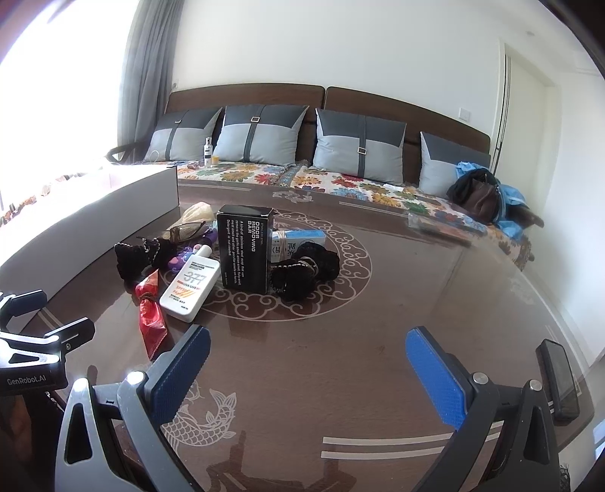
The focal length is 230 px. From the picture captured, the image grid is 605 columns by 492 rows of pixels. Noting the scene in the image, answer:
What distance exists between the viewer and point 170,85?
4.294 ft

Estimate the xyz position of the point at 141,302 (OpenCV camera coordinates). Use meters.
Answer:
(-0.183, 0.048, 0.208)

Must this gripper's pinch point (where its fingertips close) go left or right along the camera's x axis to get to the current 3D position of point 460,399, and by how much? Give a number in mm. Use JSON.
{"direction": "right", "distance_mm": 51}

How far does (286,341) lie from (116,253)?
25.4 centimetres

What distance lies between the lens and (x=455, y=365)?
0.231 ft

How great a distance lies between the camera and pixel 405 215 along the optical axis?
61.7 centimetres

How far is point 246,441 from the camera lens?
0.137 meters

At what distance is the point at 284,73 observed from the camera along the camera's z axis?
1240mm

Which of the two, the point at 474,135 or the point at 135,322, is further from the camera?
the point at 474,135

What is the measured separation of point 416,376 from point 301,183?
37.53 inches

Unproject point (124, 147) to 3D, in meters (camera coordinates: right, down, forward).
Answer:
(-1.329, -0.821, 1.166)

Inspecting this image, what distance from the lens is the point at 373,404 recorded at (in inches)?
6.91

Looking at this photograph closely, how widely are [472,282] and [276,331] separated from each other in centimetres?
37.2

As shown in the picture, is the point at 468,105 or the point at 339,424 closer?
the point at 339,424

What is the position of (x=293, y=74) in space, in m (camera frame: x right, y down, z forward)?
(-0.089, -1.288, 1.238)

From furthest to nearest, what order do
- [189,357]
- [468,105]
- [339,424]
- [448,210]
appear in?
1. [468,105]
2. [448,210]
3. [339,424]
4. [189,357]

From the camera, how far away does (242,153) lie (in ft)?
4.166

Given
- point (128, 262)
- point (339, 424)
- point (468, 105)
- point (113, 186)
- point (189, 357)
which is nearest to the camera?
point (189, 357)

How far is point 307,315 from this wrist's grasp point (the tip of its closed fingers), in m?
0.138

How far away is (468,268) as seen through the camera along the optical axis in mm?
409

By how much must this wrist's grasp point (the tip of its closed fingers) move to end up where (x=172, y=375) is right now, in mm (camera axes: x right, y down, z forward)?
(-51, 7, -60)

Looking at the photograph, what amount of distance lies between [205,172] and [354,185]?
0.765 metres

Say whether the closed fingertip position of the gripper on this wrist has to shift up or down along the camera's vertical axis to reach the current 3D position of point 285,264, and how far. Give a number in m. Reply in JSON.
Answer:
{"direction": "up", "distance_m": 0.031}

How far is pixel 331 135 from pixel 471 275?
45.01 inches

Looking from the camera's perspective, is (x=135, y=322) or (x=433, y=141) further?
(x=433, y=141)

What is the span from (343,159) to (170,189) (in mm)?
1034

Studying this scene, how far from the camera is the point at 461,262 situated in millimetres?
426
